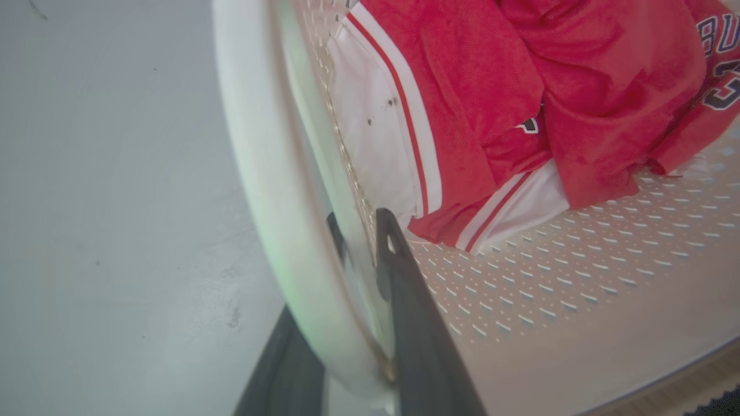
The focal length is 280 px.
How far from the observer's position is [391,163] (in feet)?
0.625

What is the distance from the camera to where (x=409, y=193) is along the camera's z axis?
19.6 centimetres

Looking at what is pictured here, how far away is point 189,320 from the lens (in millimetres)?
231

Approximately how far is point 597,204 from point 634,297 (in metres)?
0.085

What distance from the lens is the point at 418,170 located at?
18.9 centimetres

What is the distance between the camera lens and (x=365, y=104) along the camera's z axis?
18.4cm

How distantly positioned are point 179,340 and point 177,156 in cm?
15.6

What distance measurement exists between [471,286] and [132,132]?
0.259 metres

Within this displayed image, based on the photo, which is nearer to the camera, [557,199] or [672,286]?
[672,286]

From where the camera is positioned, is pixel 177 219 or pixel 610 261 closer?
pixel 610 261

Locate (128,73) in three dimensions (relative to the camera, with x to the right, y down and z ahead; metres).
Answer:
(-0.169, -0.088, 0.191)

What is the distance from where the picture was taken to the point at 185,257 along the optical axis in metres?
0.221

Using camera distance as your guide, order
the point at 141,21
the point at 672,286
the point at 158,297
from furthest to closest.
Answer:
the point at 158,297
the point at 141,21
the point at 672,286

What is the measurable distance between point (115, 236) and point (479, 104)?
0.922ft

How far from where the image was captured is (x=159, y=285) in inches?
8.80

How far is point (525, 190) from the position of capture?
214 mm

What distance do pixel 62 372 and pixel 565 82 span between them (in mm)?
455

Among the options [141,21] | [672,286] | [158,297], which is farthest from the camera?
[158,297]

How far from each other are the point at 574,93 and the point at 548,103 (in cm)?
1.4

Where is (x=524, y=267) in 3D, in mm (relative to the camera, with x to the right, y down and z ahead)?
(101, 45, 182)

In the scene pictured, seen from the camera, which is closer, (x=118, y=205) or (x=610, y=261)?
(x=610, y=261)

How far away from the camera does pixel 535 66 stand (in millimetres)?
161

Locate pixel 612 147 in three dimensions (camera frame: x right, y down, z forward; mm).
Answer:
(155, -33, 176)
